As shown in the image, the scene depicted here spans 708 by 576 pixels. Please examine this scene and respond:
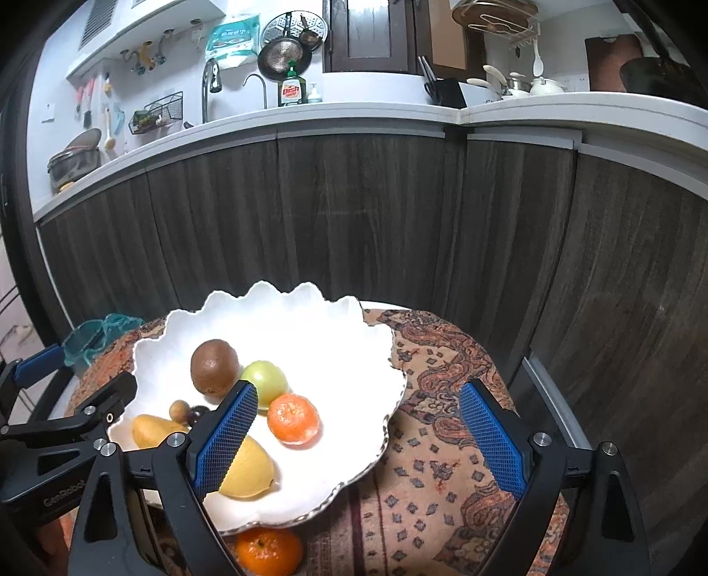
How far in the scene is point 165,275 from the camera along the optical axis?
2.269 ft

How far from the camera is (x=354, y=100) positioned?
2.910ft

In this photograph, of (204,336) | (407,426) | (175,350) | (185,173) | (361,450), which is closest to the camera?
(361,450)

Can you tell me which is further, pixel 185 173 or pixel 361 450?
pixel 185 173

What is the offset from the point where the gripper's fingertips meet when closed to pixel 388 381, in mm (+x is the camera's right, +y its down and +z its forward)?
(24, 25, 85)

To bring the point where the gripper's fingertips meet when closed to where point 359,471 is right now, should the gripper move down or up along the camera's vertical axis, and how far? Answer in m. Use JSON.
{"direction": "down", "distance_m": 0.065}

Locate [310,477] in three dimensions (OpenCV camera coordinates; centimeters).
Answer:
(-3.8, 13.8, 18.6)

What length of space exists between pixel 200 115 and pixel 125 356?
1145 millimetres

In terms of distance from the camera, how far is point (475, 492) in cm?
16.9

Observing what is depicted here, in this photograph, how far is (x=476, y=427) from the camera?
0.088 m

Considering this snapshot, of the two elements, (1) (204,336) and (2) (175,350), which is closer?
(2) (175,350)

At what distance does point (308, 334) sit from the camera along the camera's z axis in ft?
1.027

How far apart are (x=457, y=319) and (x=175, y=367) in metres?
0.640

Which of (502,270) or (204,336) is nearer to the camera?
(204,336)

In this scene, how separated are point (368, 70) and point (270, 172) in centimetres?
76.8

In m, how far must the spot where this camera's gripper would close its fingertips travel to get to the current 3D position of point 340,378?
0.146

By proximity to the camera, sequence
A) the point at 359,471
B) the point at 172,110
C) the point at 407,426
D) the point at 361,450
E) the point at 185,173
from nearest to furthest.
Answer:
1. the point at 359,471
2. the point at 361,450
3. the point at 407,426
4. the point at 185,173
5. the point at 172,110

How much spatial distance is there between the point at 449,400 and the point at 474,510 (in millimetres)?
122

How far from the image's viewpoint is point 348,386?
10.15 inches

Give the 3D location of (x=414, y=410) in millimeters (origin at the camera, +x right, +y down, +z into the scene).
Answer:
(56, 104, 253)

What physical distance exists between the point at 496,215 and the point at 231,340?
488 mm

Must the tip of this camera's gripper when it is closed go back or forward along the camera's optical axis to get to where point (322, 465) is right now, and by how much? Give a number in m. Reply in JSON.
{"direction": "forward", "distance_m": 0.067}

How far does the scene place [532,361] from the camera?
1.226 feet

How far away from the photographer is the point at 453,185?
1.979ft

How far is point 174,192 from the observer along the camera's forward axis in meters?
0.563

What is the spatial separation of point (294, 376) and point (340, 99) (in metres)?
1.093

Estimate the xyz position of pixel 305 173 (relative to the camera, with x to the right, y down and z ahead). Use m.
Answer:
(-0.123, -0.308, 0.577)
